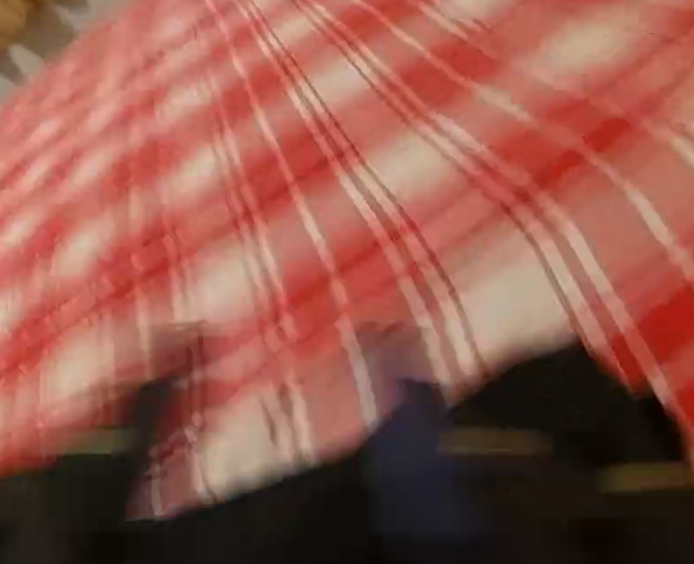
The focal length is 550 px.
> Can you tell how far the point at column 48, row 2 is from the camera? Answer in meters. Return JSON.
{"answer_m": 1.821}
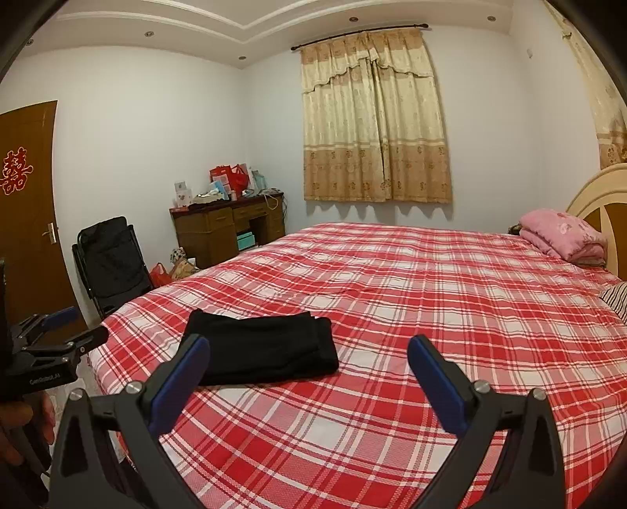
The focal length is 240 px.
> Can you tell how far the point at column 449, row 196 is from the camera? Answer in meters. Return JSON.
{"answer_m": 1.828}
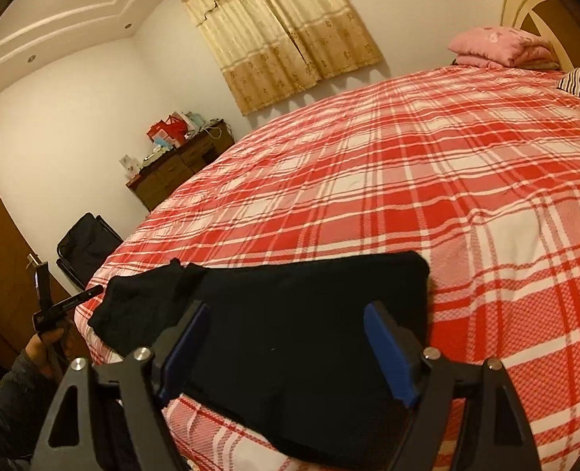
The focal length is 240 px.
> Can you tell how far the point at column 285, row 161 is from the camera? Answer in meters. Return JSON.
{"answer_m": 0.530}
